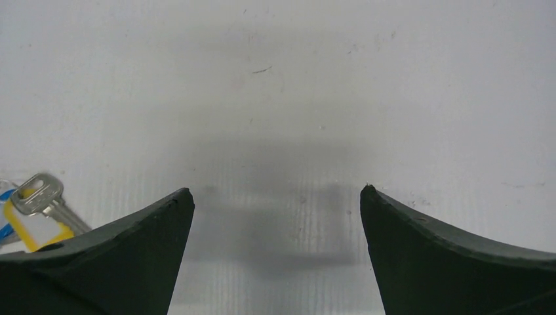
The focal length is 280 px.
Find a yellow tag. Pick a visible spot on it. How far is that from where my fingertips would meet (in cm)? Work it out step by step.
Where the fingertips would meet: pixel (276, 193), depth: about 14.9 cm
Yellow tag: pixel (39, 231), depth: about 17.4 cm
Ahead = object depth - fingertip depth = 17.4 - 14.9 = 2.5 cm
Right of the fingertips: about -14.7 cm
Down from the fingertips: about 2.6 cm
Total distance = sqrt(ahead^2 + right^2 + down^2) = sqrt(2.5^2 + (-14.7)^2 + 2.6^2) = 15.1 cm
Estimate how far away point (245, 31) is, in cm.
19.1
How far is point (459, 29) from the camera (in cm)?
19.2
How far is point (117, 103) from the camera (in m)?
0.185
